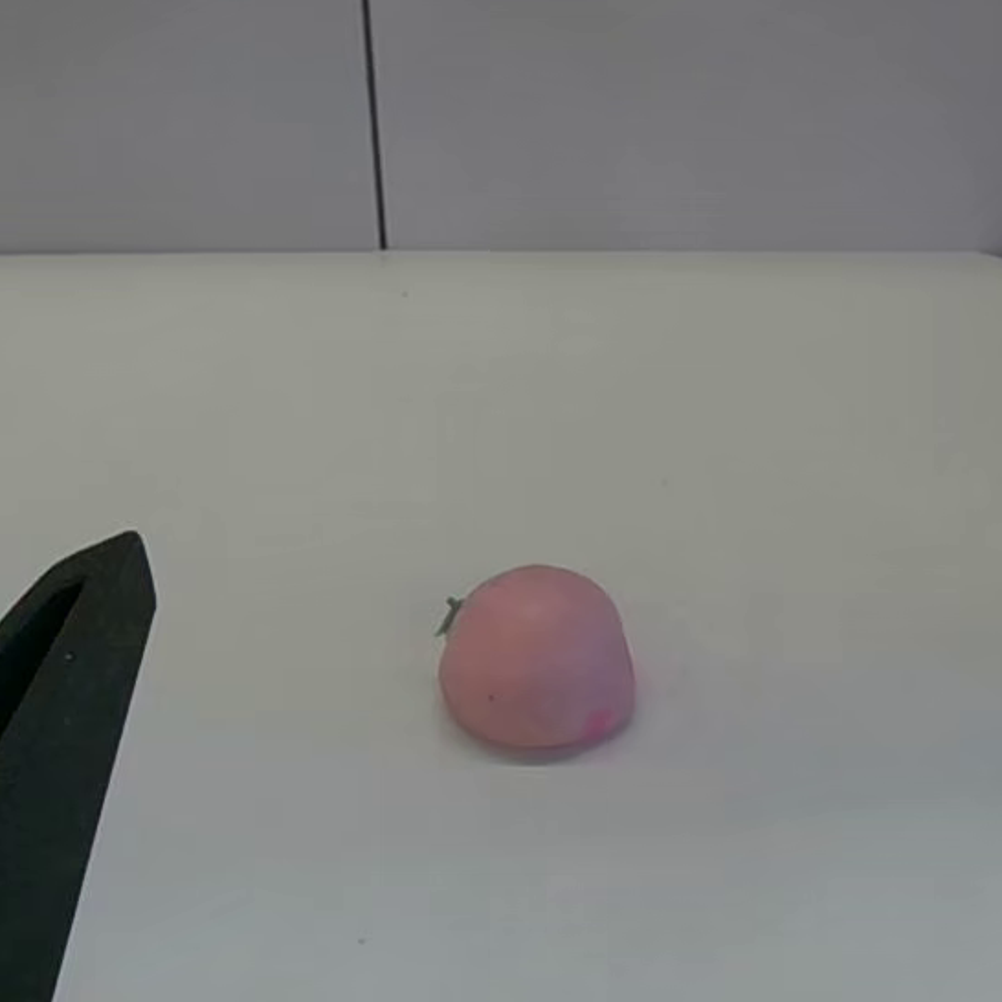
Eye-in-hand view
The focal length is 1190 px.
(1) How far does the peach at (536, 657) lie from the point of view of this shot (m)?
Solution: Its depth is about 0.34 m.
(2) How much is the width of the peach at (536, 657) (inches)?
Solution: Around 2 in across.
